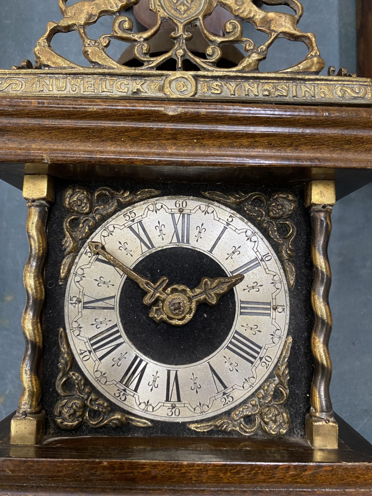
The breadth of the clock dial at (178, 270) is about 115 millimeters.
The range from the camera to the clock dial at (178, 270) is 433 millimeters.
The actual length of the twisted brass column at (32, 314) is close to 134 millimeters.
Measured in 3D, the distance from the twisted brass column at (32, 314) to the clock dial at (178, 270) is 78 millimeters.
